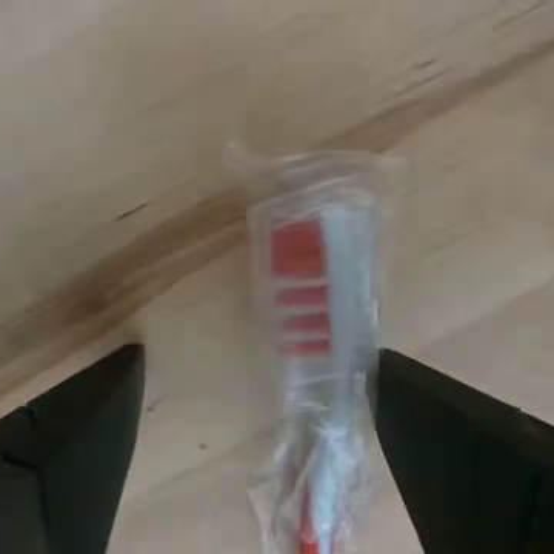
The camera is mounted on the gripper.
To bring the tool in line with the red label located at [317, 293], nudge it right.
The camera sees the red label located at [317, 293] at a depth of 10.3 centimeters.
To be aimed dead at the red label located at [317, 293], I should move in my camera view up.
